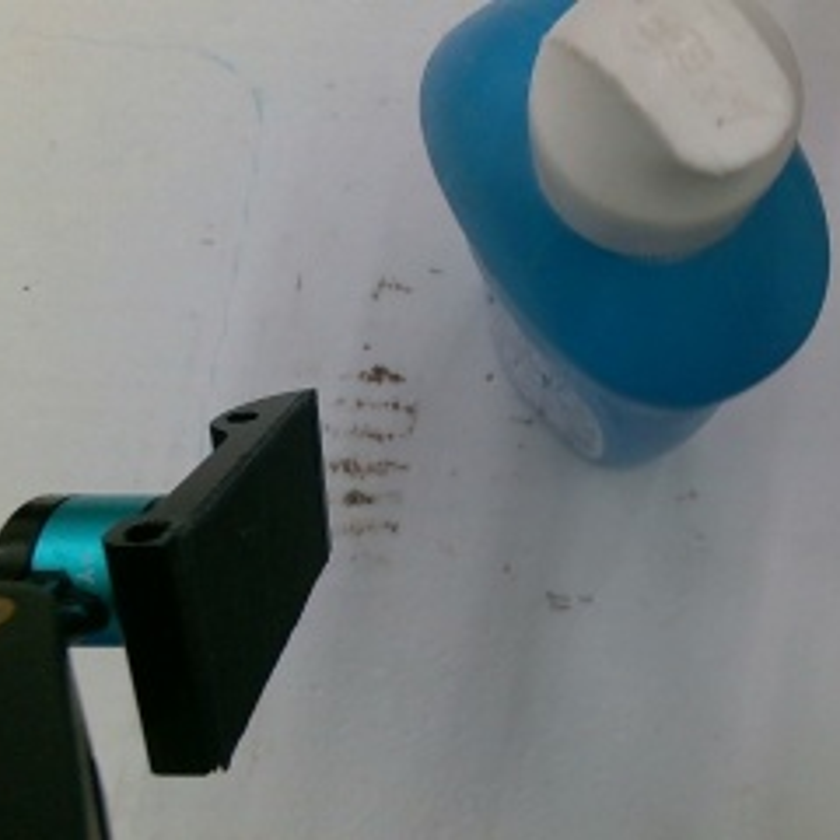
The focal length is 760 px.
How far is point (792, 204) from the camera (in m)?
0.112
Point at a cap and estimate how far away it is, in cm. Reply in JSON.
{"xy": [663, 103], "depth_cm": 8.0}
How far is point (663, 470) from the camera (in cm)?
27.1
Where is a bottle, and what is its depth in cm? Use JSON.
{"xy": [610, 106], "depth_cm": 8.2}
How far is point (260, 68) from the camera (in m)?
0.292
